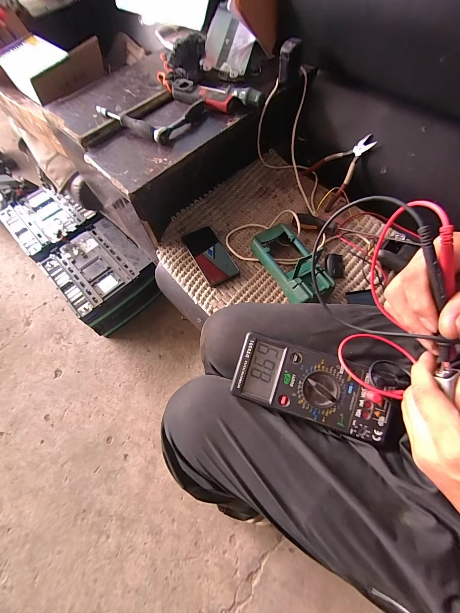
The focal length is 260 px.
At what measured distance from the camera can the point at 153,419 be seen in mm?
825

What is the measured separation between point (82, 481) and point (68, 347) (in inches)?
17.13

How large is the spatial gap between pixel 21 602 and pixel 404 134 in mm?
1457

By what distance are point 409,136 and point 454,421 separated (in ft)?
2.109

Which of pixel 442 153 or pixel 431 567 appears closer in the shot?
pixel 431 567

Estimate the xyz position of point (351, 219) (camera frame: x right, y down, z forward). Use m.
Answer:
(0.312, -0.224, 0.671)

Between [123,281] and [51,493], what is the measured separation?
2.140 ft

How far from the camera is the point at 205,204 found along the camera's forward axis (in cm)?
72.8

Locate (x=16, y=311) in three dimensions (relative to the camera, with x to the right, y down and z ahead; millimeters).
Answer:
(-839, 18, 1027)

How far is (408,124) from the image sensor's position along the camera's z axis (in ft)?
1.882

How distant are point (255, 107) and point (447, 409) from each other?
0.682 meters

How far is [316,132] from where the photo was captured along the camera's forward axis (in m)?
0.687

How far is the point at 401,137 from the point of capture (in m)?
0.587

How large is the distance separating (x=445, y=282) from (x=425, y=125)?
56.4 centimetres

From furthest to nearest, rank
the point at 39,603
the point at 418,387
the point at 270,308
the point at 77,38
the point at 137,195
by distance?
the point at 77,38 > the point at 39,603 > the point at 137,195 > the point at 270,308 > the point at 418,387

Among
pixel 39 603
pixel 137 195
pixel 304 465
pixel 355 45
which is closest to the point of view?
pixel 304 465

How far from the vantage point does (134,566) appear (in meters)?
0.676

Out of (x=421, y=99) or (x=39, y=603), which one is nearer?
(x=421, y=99)

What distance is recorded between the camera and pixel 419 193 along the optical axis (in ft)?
1.949

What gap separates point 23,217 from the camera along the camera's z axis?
40.02 inches

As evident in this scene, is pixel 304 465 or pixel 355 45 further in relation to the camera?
pixel 355 45

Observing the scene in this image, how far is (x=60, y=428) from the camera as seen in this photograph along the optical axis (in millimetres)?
826

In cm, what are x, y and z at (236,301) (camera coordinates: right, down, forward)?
(1.4, -1.2, 58.1)
